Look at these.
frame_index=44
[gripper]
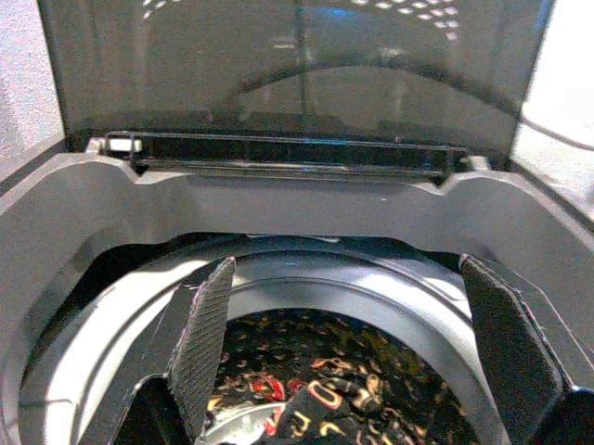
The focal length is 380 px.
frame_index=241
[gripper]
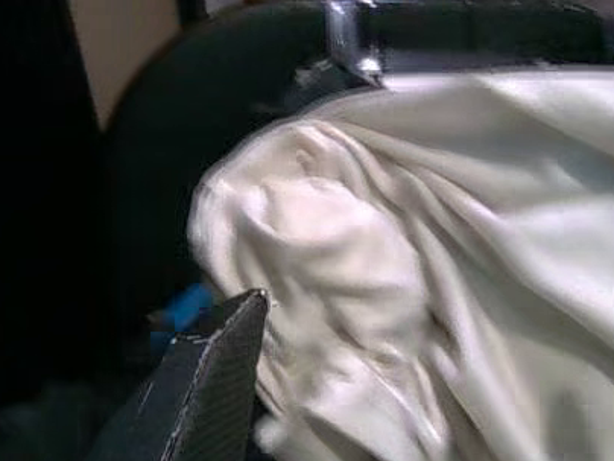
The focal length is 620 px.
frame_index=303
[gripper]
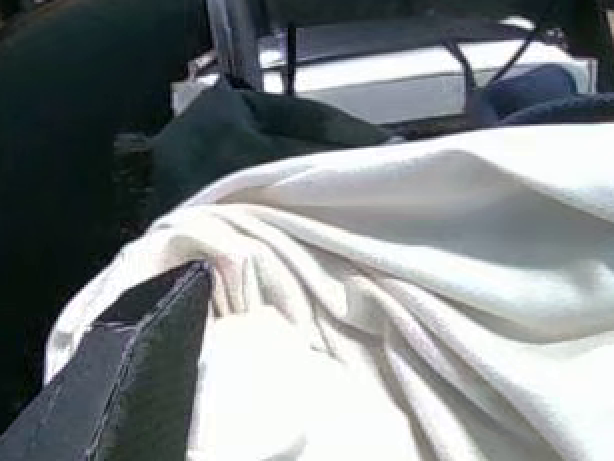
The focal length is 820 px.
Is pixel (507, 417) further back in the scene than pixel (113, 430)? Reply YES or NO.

YES

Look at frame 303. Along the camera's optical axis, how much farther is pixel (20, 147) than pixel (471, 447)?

It's 19.9 centimeters farther away.

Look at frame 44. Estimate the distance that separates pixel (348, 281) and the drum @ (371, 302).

roughly 3.9 centimeters

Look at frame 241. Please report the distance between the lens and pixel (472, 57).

I'd say 39.8 centimeters.

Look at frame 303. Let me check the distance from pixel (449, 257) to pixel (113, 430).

I'd say 7.1 centimeters.

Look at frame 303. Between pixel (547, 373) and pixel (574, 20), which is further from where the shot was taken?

Pixel (574, 20) lies farther out.

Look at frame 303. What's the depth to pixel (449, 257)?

Roughly 13.5 centimeters.

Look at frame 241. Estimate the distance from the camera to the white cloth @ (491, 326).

Around 17.8 centimeters.

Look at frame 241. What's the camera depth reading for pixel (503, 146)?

20.4 centimeters, roughly.

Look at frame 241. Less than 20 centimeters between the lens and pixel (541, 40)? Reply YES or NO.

NO

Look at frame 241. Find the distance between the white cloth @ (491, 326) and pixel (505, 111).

Looks like 7.2 centimeters.

